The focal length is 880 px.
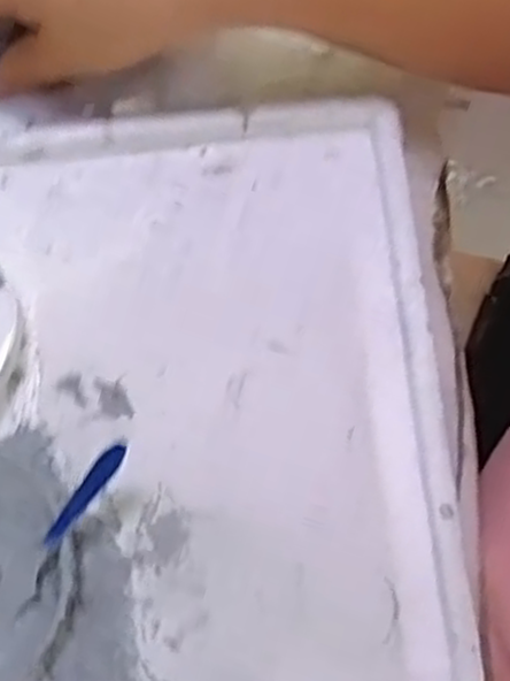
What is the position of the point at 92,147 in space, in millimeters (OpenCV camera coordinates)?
(-72, -84, 391)

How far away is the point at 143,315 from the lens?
36.6cm

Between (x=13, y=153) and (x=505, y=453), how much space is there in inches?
9.87

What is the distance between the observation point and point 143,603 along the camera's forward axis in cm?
32.7

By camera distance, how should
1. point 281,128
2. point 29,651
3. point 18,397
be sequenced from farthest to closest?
point 281,128
point 18,397
point 29,651

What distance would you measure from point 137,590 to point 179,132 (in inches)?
7.76

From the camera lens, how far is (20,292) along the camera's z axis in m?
0.368

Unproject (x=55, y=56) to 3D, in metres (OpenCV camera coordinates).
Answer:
(-0.086, -0.121, 0.383)

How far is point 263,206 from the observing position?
386mm

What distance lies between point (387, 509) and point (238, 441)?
0.064 metres

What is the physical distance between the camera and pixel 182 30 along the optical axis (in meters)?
0.379

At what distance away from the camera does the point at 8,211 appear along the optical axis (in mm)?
382

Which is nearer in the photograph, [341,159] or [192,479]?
[192,479]

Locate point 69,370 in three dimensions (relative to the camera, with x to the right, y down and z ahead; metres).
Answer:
(-0.077, 0.013, 0.358)

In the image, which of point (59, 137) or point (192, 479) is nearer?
point (192, 479)

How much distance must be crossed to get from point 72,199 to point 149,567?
0.162 meters

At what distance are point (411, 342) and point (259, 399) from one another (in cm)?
6.5

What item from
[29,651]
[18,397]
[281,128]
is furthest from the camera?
[281,128]

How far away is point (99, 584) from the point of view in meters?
0.329

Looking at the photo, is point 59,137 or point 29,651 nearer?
point 29,651

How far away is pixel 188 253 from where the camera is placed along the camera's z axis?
0.377 metres

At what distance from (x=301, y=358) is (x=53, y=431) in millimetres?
106

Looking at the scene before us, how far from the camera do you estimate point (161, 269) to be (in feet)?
1.228
